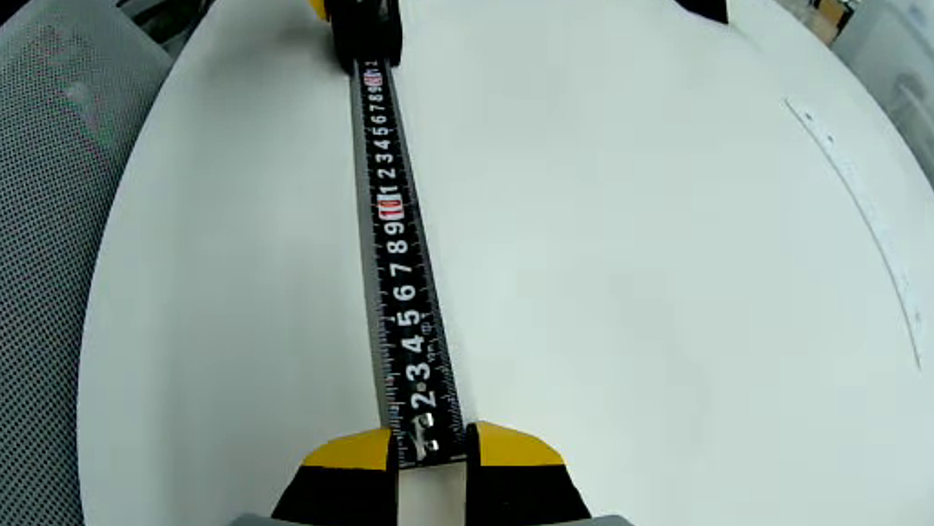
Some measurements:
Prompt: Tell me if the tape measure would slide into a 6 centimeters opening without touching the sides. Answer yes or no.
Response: yes

